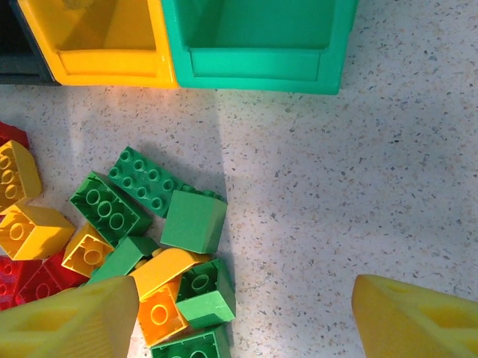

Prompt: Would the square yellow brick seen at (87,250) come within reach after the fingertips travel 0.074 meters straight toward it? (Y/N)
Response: N

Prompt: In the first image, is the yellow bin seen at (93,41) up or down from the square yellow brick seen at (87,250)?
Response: Up

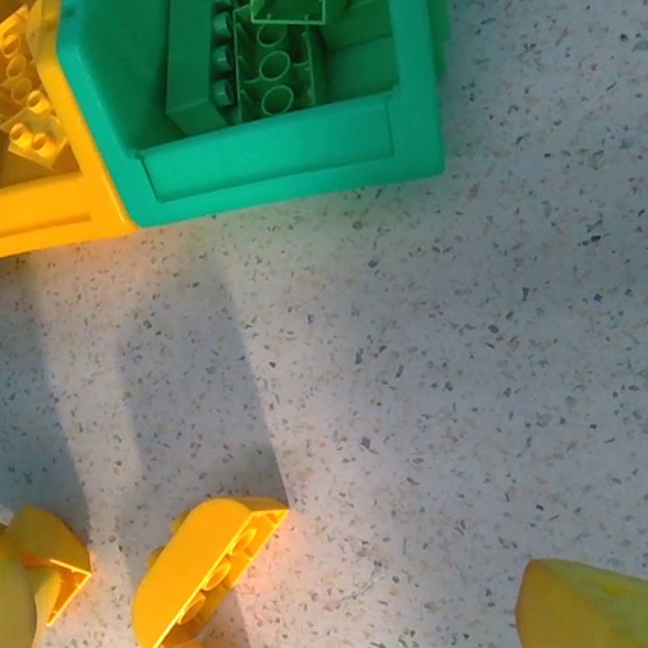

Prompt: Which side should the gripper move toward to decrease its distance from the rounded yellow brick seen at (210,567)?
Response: Left

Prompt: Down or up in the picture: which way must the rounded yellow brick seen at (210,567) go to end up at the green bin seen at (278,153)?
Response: Up

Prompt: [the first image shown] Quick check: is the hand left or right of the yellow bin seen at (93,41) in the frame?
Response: Right

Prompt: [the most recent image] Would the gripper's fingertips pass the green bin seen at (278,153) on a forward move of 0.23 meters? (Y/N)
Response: Y

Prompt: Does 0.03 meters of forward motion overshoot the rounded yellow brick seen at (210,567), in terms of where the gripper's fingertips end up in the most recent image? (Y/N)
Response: N

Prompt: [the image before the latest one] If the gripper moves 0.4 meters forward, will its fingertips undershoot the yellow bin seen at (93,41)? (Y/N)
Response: N

